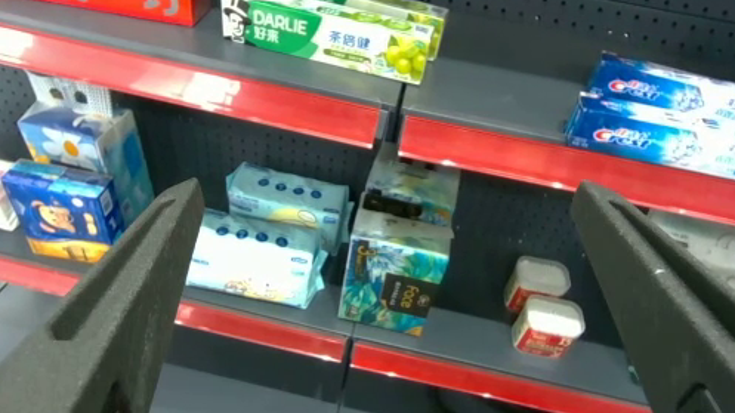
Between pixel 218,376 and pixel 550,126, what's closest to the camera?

pixel 550,126

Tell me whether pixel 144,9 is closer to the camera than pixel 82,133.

yes

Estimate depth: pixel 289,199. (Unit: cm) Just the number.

79.9

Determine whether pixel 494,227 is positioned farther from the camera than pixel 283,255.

yes

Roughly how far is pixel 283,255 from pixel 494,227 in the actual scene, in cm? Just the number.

36.8

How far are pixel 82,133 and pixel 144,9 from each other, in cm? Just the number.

26.9

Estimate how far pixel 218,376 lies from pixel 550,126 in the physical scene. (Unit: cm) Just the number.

87.9

